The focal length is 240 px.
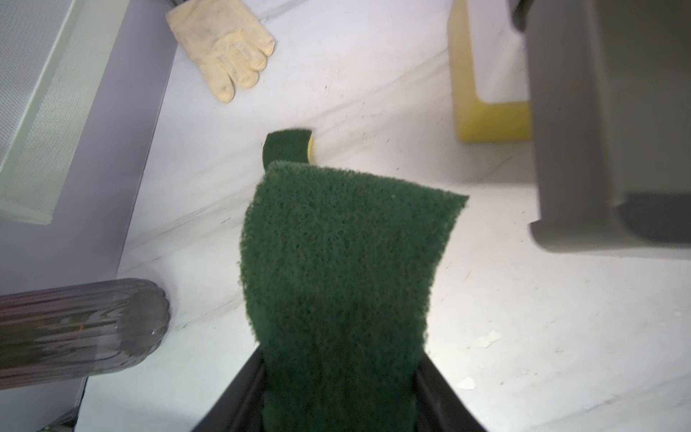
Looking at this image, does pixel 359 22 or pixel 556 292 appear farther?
pixel 359 22

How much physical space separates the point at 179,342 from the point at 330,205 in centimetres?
35.2

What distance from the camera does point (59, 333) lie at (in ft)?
0.84

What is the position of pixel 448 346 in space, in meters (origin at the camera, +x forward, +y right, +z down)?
(0.271, 0.113, 0.134)

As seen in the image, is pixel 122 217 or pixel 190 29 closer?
pixel 122 217

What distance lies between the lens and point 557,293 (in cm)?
26.9

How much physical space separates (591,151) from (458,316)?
0.21 m

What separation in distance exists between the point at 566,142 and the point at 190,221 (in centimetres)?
41.5

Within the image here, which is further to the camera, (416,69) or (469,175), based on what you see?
(416,69)

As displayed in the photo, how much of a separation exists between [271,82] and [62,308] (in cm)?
37.9

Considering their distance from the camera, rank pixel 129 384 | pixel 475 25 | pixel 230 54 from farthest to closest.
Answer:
pixel 230 54, pixel 129 384, pixel 475 25

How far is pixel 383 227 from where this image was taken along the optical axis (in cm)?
8.2

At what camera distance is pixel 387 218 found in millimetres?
82

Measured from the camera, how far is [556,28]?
5.57 inches

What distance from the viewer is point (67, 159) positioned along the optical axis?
0.24 m

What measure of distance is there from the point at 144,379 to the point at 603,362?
0.52 meters

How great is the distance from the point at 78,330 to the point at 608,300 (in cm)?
57.2

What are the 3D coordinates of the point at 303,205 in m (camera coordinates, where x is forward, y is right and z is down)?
(0.084, -0.015, -0.004)

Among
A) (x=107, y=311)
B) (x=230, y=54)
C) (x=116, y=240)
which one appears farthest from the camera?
(x=230, y=54)

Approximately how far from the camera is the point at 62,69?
0.21 m

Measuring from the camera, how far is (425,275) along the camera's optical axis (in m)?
0.08

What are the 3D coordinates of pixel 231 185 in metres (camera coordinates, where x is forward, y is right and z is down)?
(0.359, -0.171, -0.043)

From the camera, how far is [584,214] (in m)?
0.12
